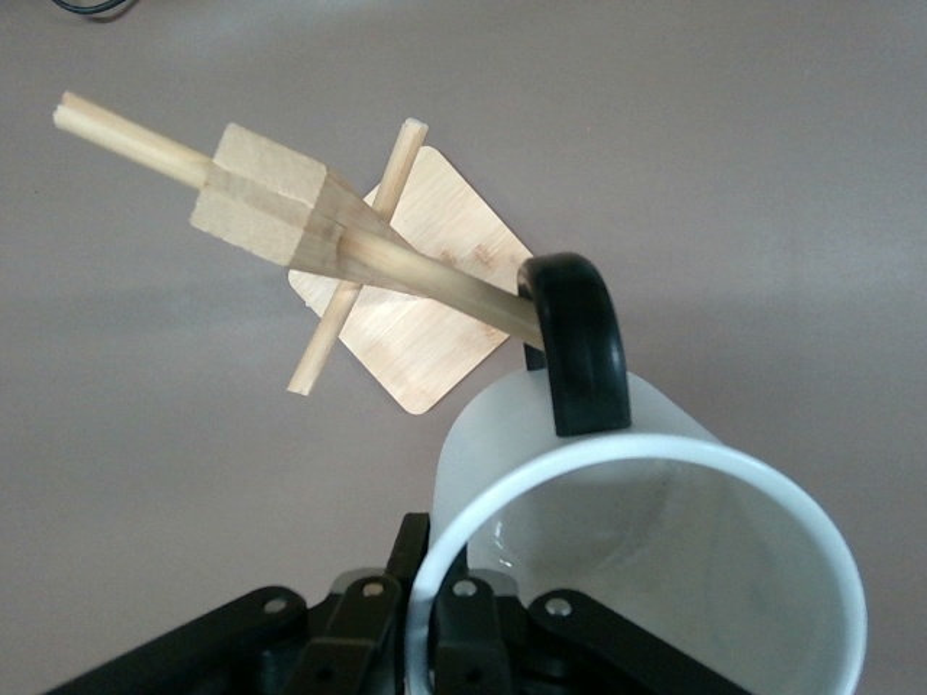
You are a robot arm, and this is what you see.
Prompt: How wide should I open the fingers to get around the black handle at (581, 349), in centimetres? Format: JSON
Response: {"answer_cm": 1.5}

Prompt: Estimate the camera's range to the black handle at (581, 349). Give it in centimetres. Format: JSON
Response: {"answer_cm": 10.9}

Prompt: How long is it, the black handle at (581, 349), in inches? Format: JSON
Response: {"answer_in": 1.6}

